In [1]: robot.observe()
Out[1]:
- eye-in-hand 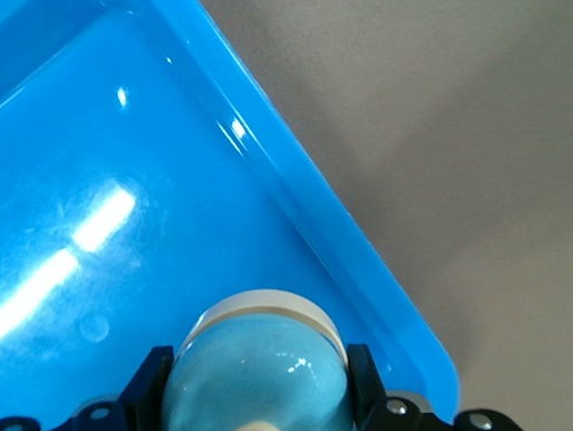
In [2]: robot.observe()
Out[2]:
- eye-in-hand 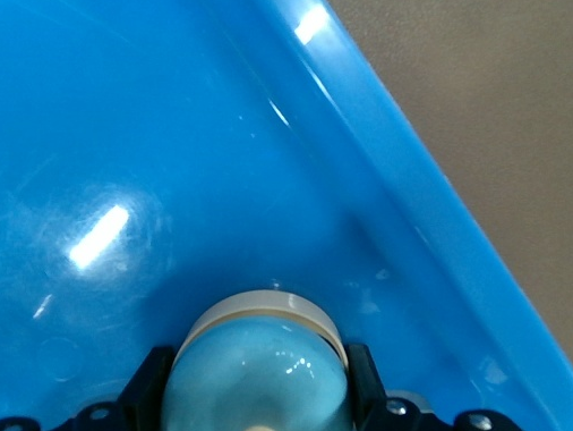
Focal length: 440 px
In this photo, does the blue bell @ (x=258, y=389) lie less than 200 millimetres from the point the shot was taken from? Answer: yep
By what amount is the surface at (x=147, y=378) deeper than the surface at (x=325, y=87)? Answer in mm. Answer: around 21 millimetres
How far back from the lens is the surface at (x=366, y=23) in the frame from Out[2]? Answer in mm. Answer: around 139 millimetres
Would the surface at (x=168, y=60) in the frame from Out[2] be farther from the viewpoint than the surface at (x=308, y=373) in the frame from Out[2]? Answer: yep
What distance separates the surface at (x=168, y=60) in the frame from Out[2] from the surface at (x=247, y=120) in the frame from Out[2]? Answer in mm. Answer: around 31 millimetres
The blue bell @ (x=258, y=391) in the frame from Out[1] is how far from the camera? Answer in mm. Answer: around 112 millimetres
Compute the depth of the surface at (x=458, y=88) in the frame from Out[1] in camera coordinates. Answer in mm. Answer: around 196 millimetres
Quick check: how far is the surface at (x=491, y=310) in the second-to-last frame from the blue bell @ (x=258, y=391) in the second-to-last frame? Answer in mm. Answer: around 156 millimetres
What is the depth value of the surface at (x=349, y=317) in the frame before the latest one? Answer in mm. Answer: around 215 millimetres
